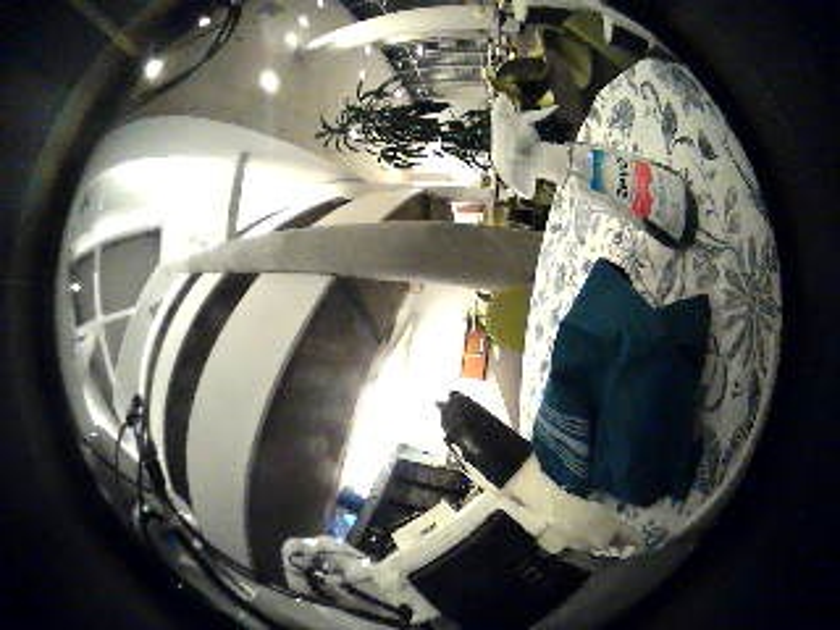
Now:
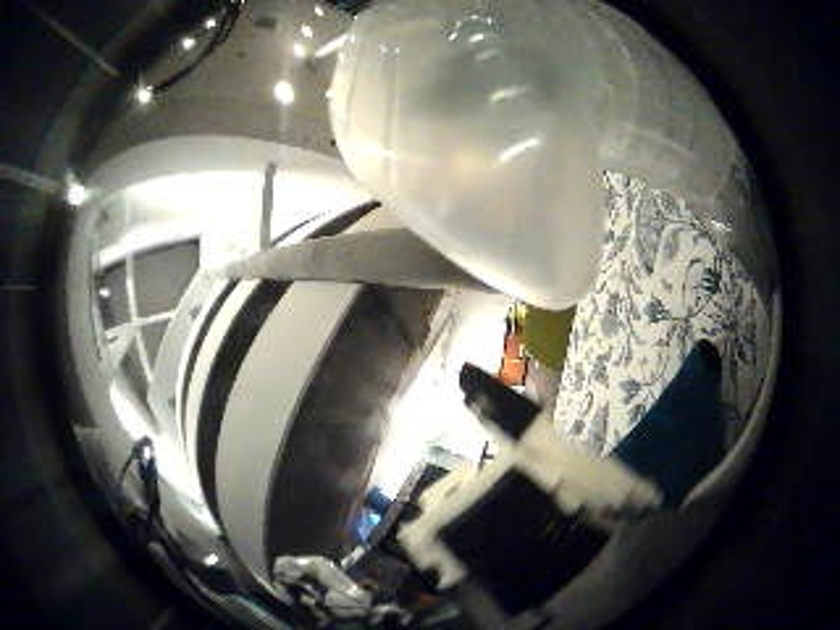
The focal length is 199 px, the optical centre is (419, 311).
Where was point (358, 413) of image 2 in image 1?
[329, 409]
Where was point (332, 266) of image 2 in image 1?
[304, 258]
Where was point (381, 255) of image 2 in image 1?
[354, 249]
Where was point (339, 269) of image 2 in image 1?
[313, 261]
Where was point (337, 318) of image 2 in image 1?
[308, 310]
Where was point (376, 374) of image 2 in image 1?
[345, 368]
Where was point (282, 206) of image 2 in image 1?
[249, 197]
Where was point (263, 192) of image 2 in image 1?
[234, 182]
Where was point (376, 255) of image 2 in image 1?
[349, 249]
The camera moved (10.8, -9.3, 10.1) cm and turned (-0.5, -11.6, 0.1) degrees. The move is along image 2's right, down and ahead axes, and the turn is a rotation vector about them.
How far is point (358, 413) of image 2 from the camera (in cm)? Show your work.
Same point in image 1: (329, 409)
Lens distortion: too large to triangulate
Depth by eye ~ 214.9 cm
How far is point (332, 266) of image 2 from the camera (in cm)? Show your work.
Same point in image 1: (304, 258)
Lens distortion: too large to triangulate
Depth by eye ~ 206.4 cm
